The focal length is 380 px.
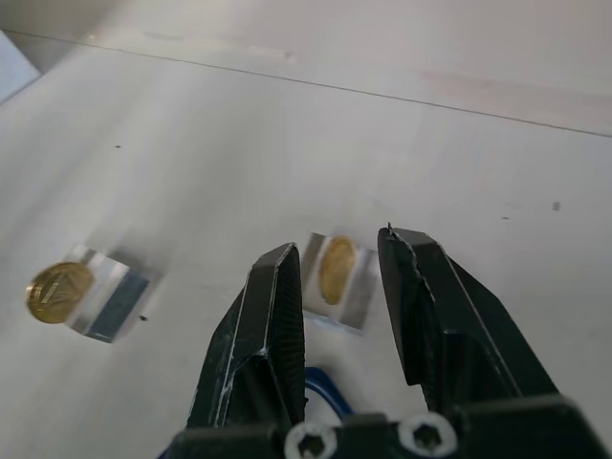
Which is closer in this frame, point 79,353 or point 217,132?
point 79,353

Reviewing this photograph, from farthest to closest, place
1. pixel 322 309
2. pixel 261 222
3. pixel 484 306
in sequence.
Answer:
pixel 261 222 > pixel 322 309 > pixel 484 306

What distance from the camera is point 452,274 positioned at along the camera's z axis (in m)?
0.070

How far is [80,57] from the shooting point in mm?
216

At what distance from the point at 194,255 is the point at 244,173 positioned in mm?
43

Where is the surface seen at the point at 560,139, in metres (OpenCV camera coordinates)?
(0.115, -0.040, 0.166)

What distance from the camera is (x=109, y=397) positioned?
12.7 cm

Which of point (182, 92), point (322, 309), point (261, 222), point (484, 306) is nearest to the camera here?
point (484, 306)

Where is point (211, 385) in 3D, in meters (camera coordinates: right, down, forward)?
(-0.015, 0.026, 0.061)

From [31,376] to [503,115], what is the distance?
0.221 metres

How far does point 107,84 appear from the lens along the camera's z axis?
0.203m

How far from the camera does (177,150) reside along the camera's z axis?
176mm

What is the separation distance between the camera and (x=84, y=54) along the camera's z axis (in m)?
0.217

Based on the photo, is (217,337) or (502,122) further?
(502,122)

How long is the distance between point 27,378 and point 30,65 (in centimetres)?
17.7

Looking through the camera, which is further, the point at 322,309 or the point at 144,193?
the point at 144,193

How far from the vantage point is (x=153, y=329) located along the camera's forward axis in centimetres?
13.8

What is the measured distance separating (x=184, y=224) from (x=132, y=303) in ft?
0.122

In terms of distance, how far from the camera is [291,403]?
0.067m

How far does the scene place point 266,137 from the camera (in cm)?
17.6

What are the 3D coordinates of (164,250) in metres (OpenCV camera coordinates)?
(-0.055, 0.009, 0.152)

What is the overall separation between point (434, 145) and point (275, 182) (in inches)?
2.87
